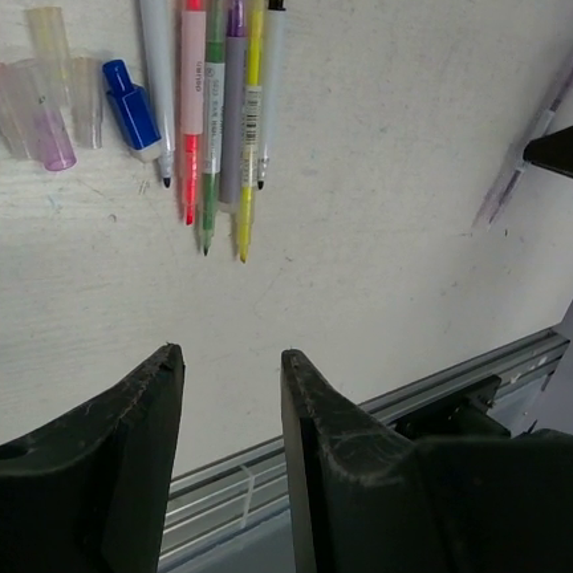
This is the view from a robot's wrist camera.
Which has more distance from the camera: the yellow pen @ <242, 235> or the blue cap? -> The yellow pen sits farther back.
